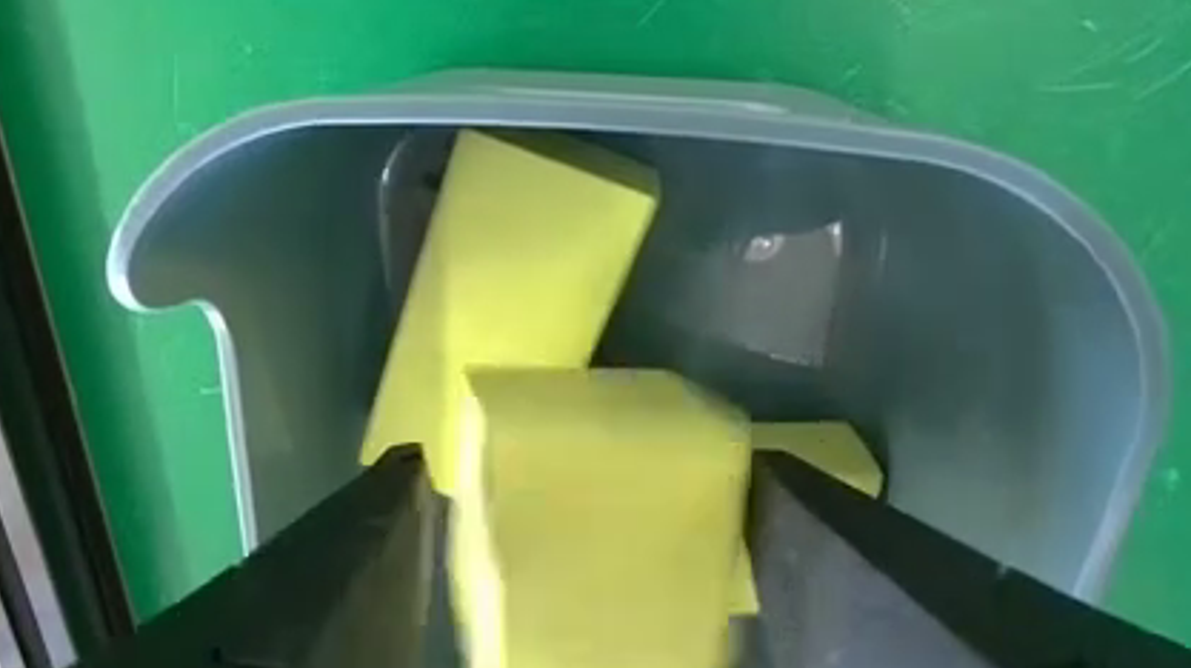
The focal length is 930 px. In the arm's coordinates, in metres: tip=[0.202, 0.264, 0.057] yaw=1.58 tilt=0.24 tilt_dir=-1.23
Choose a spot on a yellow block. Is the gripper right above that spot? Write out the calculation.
Yellow block: at (601, 520)
Where the gripper would land: (593, 485)
Error right in the image: about 0.003 m
Error up in the image: about 0.003 m
Image right, in the arm's axes = (cos(yaw), sin(yaw)) = (cos(1.58), sin(1.58)) = (-0.009, 1.000)
Image up, in the arm's axes = (-sin(yaw), cos(yaw)) = (-1.000, -0.009)
Move = error right * image right + error up * image up = 0.003 * (-0.009, 1.000) + 0.003 * (-1.000, -0.009) = (-0.003, 0.003) m
Goal = tip + move = (0.202, 0.264) + (-0.003, 0.003) = (0.199, 0.267) m
Distance to move = sqrt((-0.003)^2 + 0.003^2) = 0.004 m
Lined up (within 0.02 m)? 0.004 < 0.02, so yes
